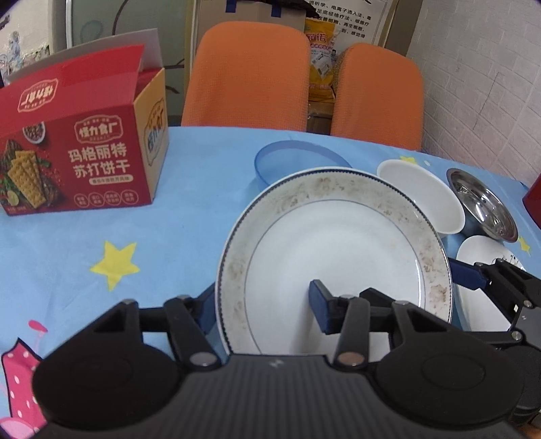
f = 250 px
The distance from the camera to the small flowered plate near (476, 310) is 197 mm.
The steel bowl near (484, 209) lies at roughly 290 mm from the camera.
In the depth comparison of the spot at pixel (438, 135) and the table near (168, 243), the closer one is the table near (168, 243).
